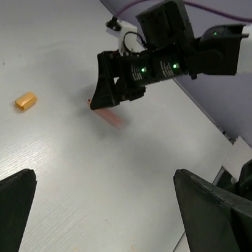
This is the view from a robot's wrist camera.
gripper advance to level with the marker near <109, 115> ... 32.3 centimetres
